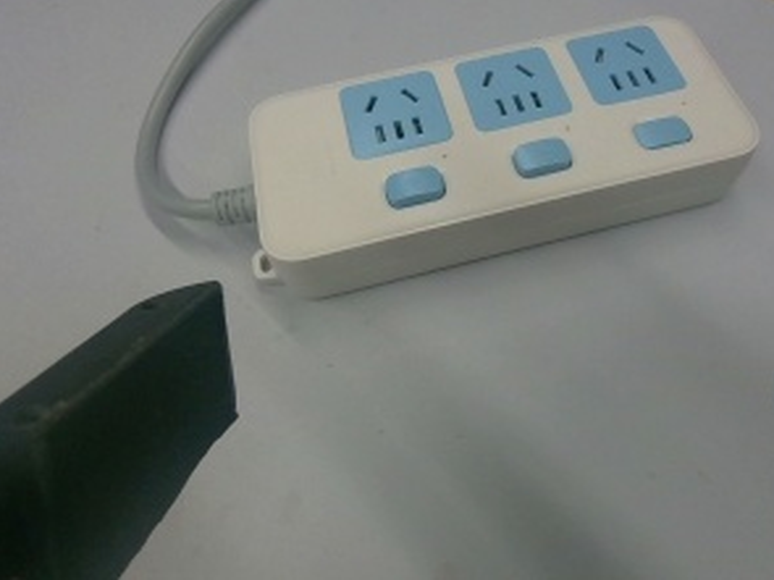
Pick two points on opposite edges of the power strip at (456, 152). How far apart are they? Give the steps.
Real size ≈ 22.7 cm
Opposite edges: (155, 99), (718, 199)
Apparent size = sqrt((718 - 155)^2 + (199 - 99)^2) = 572 px
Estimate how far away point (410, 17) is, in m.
0.264
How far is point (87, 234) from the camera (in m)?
0.211
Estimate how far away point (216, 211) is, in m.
0.191
